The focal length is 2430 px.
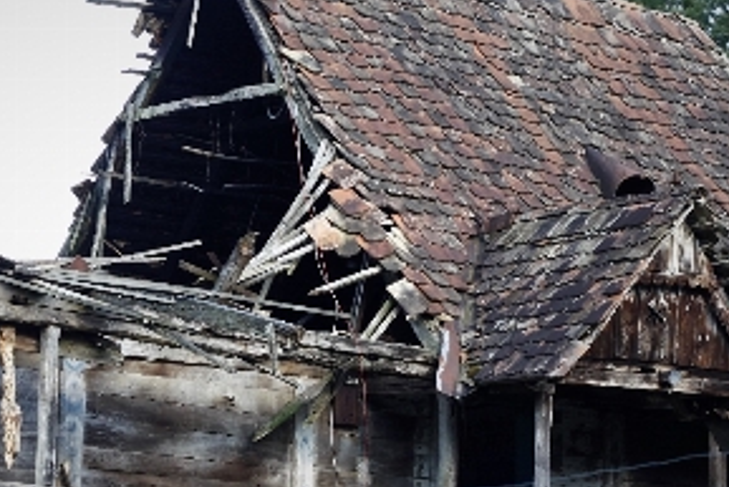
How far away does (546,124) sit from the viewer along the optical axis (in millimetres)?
24872

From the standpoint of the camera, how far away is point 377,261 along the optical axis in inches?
856

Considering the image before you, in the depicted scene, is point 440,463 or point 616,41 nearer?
point 440,463

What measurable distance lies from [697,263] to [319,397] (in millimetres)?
3467

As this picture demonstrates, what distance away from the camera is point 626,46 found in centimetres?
2750

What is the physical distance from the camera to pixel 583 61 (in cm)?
2659

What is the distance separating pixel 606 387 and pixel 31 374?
4880 mm

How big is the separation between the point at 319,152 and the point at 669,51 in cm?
693

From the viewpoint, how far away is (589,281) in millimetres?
20751

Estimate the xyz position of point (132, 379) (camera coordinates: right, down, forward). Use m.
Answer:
(-1.96, 1.15, 20.46)

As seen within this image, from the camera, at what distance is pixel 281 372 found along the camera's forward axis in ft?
69.2

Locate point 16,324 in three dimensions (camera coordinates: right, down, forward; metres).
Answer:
(-2.76, 0.64, 19.13)

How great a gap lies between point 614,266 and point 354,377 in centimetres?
250

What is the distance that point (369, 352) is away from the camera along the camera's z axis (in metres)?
20.9

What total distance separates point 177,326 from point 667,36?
10402 millimetres

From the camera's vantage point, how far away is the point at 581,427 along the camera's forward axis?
22.3m

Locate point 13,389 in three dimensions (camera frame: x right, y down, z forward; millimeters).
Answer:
(-2756, 1148, 18970)

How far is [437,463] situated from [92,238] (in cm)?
612

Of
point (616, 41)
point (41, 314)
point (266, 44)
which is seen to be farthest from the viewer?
point (616, 41)

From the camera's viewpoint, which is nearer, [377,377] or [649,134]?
[377,377]

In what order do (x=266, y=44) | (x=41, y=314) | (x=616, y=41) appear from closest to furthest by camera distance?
1. (x=41, y=314)
2. (x=266, y=44)
3. (x=616, y=41)

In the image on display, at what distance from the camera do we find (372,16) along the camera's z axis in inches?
984

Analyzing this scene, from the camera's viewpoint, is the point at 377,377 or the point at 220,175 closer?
the point at 377,377
